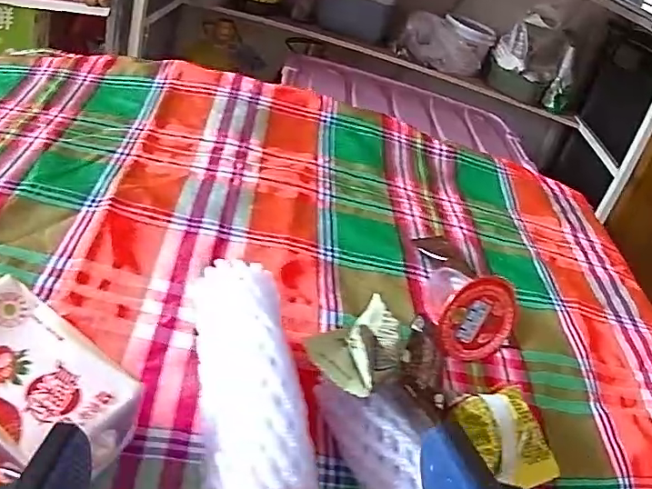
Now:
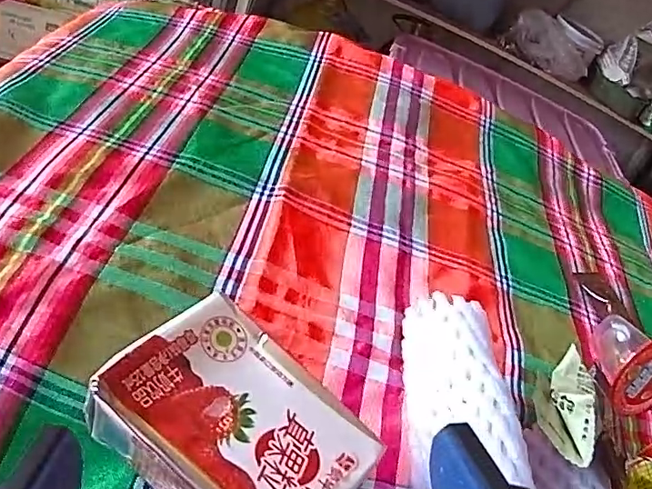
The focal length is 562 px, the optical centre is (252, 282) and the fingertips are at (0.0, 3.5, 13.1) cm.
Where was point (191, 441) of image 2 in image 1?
out of view
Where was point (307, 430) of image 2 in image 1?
[73, 374]
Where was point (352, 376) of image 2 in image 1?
[155, 345]
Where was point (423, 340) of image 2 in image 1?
[210, 304]
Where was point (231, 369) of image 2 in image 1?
[14, 332]
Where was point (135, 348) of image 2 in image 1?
out of view
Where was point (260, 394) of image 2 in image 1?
[36, 349]
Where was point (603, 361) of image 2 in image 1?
[435, 312]
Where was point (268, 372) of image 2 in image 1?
[44, 332]
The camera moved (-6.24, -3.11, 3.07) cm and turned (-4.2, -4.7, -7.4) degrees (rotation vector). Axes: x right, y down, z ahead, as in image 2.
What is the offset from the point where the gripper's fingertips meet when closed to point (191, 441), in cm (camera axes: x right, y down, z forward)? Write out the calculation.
Match in image 1: out of view, so can't triangulate
Estimated depth ≈ 14.1 cm
Right of the camera = (x − centre x) × depth ÷ focal length = (191 − 252) × 14.1 ÷ 562 = -1.5 cm
Down from the camera = (y − centre y) × depth ÷ focal length = (441 − 282) × 14.1 ÷ 562 = 4.0 cm
From the fingertips = (right, down, depth) − fingertips = (-1.5, 4.0, 14.1) − (0.0, 3.5, 13.1) = (-1.5, 0.5, 1.0) cm
If I closed now, would that point be between the fingertips? maybe
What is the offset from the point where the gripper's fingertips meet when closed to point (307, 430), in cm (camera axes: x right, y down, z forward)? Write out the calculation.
Match in image 1: (73, 374)
Lens distortion: small
Corrected for the turn = (73, 374) rotated by (4.2, 4.7, 7.4) degrees = (116, 311)
Parallax in x = 116 − 307 = -191 px
Pixels from centre = 116 − 252 = -136 px
Depth = (focal length × move right − pixels from centre × move ahead) ÷ parallax = (562 × (-6.24) − (-136) × 3.07) ÷ (-191) = (-3506.88 − (-417.52)) ÷ (-191) = -3089.36 ÷ (-191) = 16.2 cm
Right of the camera = (x − centre x) × depth ÷ focal length = (307 − 252) × 16.2 ÷ 562 = 1.6 cm
Down from the camera = (y − centre y) × depth ÷ focal length = (430 − 282) × 16.2 ÷ 562 = 4.3 cm
From the fingertips = (right, down, depth) − fingertips = (1.6, 4.3, 16.2) − (0.0, 3.5, 13.1) = (1.6, 0.8, 3.1) cm
If I closed now, would that point be between the fingertips? no
